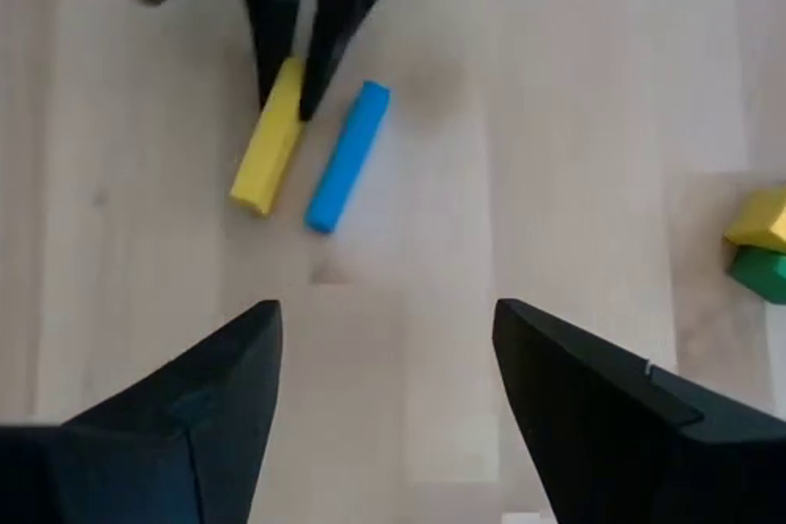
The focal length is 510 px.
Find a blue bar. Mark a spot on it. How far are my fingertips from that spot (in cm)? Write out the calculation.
Where the fingertips would meet: pixel (383, 333), depth: about 10.9 cm
Blue bar: pixel (371, 104), depth: about 25.0 cm
Forward = object depth - fingertip depth = 25.0 - 10.9 = 14.1 cm
Right of the fingertips: about 0.8 cm
Down from the fingertips: about -8.8 cm
Total distance = sqrt(forward^2 + right^2 + down^2) = sqrt(14.1^2 + 0.8^2 + (-8.8)^2) = 16.6 cm
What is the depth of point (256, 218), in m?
0.268
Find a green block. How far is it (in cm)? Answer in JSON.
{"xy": [767, 270], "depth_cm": 24.2}
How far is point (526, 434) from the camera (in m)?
0.092
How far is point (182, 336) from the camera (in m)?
0.262
